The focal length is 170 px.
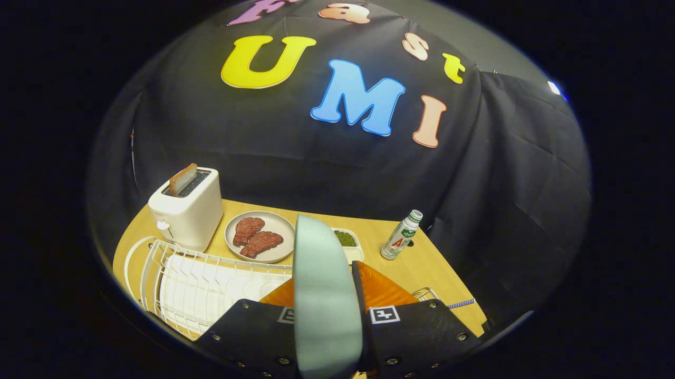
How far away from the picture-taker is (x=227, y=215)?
1.564 ft

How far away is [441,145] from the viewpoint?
2.561 feet

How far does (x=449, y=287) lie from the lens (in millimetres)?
404

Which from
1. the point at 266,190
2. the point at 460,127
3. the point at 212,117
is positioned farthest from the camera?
the point at 460,127

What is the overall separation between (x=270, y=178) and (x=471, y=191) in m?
1.001

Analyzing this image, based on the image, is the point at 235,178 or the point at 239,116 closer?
the point at 239,116

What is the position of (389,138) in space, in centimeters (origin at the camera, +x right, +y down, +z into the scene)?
(20.8, -28.8, 69.4)

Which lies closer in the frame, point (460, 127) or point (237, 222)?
point (237, 222)

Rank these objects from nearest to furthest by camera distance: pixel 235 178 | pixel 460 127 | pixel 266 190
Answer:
pixel 235 178 < pixel 266 190 < pixel 460 127

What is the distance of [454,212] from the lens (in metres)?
0.846

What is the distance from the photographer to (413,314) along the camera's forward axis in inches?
2.27

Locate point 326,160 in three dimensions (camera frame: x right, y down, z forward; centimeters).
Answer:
(-6.1, -16.0, 66.3)

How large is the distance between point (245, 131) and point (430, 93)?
0.836m

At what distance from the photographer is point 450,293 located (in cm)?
37.7

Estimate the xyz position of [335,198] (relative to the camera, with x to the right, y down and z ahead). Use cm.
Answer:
(-3.2, 0.9, 76.7)

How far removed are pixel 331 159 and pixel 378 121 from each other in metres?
0.269

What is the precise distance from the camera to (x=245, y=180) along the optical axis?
59.1cm

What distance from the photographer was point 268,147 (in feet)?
1.833

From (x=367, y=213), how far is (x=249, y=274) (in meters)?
0.666

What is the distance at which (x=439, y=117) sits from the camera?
693 millimetres

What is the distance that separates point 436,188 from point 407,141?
0.397m

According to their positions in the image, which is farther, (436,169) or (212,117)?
(436,169)

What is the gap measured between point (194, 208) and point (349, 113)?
60.7cm
